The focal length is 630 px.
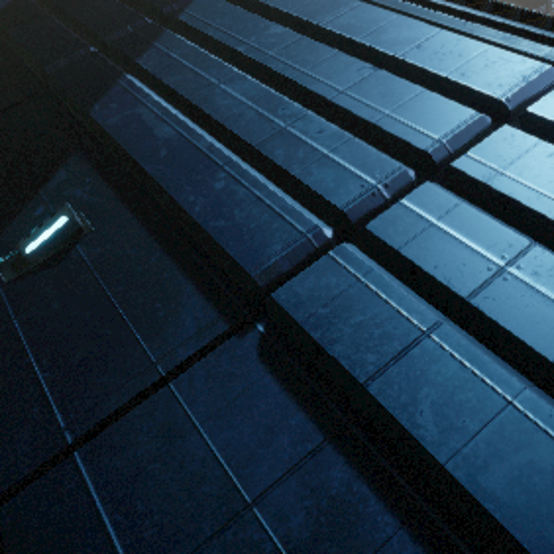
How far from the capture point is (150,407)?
477 centimetres

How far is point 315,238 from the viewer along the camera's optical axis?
5.11 metres

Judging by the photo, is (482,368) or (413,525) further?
(482,368)

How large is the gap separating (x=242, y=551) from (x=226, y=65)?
18.6 ft

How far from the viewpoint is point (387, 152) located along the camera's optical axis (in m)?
5.80

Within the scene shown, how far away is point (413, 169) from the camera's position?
219 inches

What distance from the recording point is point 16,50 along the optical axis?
34.1ft

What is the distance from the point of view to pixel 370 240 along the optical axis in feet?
16.1

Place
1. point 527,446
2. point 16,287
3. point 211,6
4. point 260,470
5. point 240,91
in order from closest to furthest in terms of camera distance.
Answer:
1. point 527,446
2. point 260,470
3. point 16,287
4. point 240,91
5. point 211,6

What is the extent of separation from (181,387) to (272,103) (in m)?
3.36

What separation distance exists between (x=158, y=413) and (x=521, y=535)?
104 inches

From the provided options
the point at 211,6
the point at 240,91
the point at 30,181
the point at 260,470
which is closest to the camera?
the point at 260,470

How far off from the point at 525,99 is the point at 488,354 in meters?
2.91

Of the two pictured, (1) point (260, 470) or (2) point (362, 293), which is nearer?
(1) point (260, 470)

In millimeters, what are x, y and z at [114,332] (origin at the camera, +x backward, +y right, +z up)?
(-5434, -1250, -433)

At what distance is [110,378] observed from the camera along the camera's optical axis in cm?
510

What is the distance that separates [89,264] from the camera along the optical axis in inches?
244

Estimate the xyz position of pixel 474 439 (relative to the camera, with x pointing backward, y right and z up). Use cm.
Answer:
(-347, 113, -91)

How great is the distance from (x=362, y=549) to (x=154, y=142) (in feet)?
15.8

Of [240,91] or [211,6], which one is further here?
[211,6]

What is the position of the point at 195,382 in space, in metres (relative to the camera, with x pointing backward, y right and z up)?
(-4.78, -0.54, -0.75)

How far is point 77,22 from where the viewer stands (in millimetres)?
10332

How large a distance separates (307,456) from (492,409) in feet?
3.96
